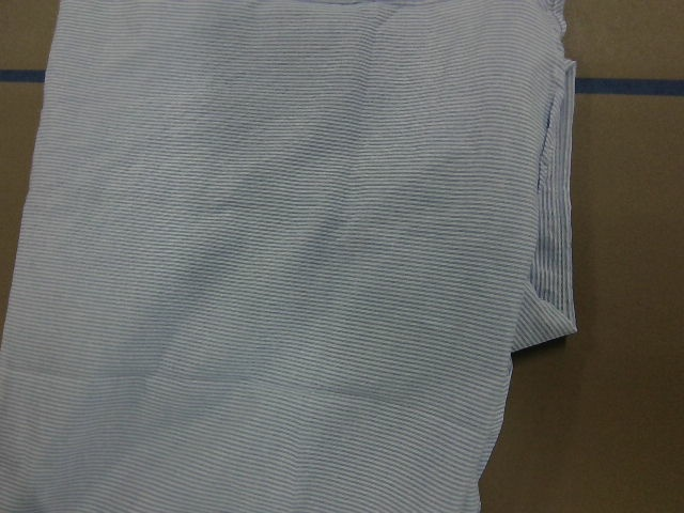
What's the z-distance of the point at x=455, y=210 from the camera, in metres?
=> The point at x=455, y=210 sits about 0.287 metres away.
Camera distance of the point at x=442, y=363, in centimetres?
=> Around 27.8 centimetres.
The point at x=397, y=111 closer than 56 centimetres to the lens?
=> Yes
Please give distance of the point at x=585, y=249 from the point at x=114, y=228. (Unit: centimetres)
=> ~30.5 centimetres
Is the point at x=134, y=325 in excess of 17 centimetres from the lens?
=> Yes
